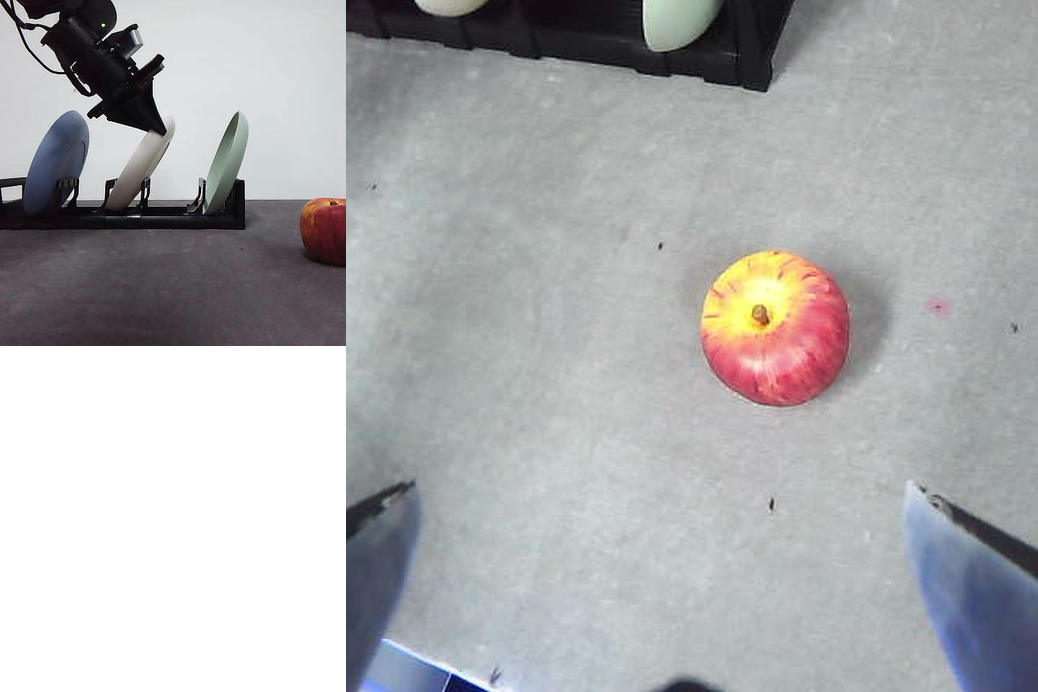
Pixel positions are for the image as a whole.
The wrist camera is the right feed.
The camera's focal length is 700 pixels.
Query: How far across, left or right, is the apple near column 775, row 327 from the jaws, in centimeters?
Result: 4.5 cm right to line up with the apple near column 775, row 327.
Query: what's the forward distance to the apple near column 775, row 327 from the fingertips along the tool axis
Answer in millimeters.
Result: Roughly 189 mm ahead of the tips.
